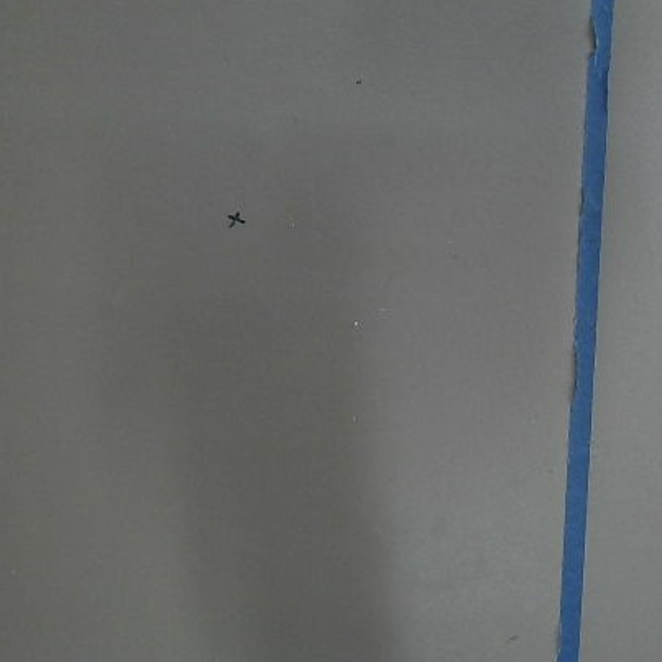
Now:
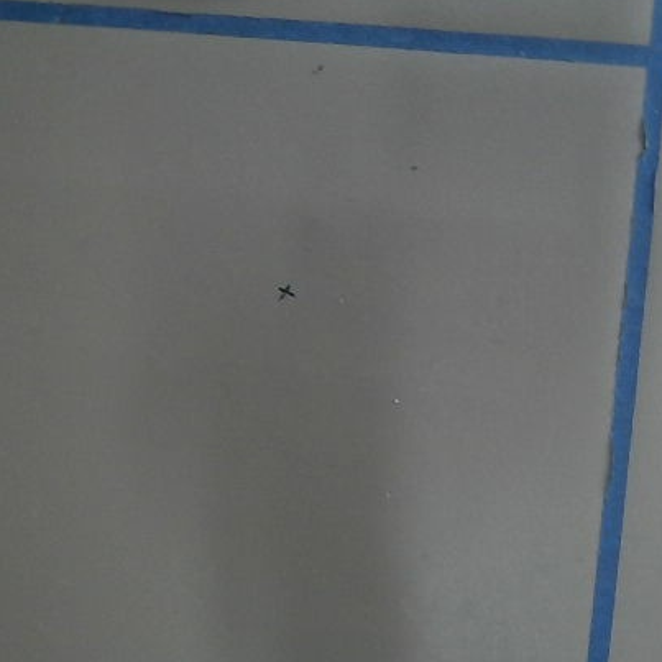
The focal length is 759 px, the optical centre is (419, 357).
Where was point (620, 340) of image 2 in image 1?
[579, 248]
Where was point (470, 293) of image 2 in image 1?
[425, 208]
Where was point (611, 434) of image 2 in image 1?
[575, 343]
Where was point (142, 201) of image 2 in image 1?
[82, 133]
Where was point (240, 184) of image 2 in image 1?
[182, 109]
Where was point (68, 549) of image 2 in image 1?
[37, 492]
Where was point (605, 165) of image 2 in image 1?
[555, 66]
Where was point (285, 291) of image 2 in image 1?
[234, 219]
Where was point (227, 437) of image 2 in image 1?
[188, 370]
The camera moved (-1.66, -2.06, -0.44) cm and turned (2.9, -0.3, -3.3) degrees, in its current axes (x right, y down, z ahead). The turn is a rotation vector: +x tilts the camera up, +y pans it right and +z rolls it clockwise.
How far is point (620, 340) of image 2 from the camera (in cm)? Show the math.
Same point in image 1: (579, 248)
Lens distortion: small
Corrected for the turn = (579, 248) rotated by (-2.9, 0.3, 3.3) degrees = (587, 296)
Disparity in y = 296 − 340 = -44 px
Pixels from centre = 296 − 357 = -61 px
Depth = (focal length × move down − pixels from centre × move ahead) ÷ disparity = (759 × (-2.06) − (-61) × (-0.44)) ÷ (-44) = (-1563.54 − 26.84) ÷ (-44) = -1590.38 ÷ (-44) = 36.1 cm
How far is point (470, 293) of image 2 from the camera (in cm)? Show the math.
Same point in image 1: (425, 208)
Lens distortion: small
Corrected for the turn = (425, 208) rotated by (-2.9, 0.3, 3.3) degrees = (436, 248)
Disparity in y = 248 − 293 = -45 px
Pixels from centre = 248 − 357 = -109 px
Depth = (focal length × move down − pixels from centre × move ahead) ÷ disparity = (759 × (-2.06) − (-109) × (-0.44)) ÷ (-45) = (-1563.54 − 47.96) ÷ (-45) = -1611.5 ÷ (-45) = 35.8 cm
